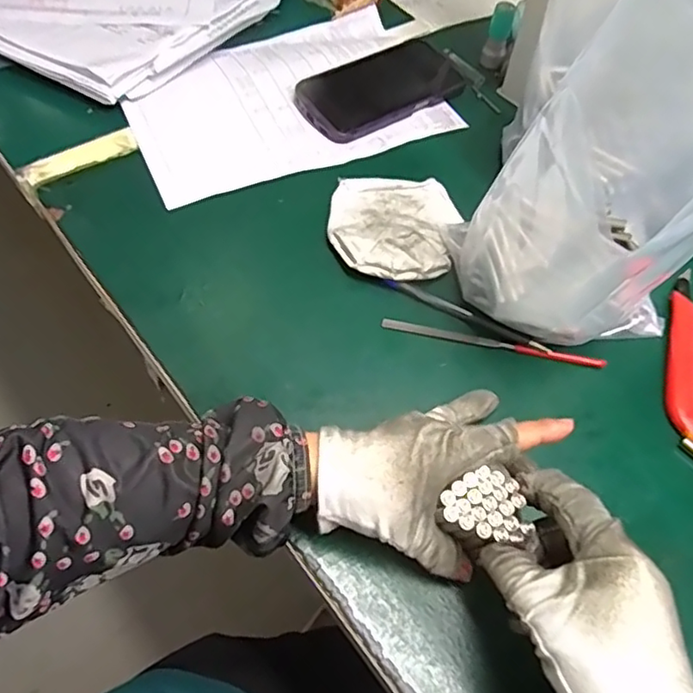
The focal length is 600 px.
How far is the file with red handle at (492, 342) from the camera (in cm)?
43.0
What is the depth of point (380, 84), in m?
0.57
